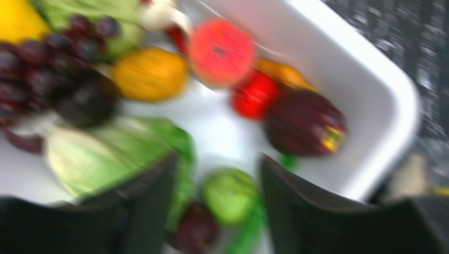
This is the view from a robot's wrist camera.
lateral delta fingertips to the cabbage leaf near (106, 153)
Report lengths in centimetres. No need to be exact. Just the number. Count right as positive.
-12
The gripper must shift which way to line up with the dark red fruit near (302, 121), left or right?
right
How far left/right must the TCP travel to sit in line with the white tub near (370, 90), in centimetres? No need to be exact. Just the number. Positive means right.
+13
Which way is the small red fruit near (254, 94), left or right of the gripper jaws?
right
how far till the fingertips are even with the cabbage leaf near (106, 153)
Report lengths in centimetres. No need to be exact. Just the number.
5
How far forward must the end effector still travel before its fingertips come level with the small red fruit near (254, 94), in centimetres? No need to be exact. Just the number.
12
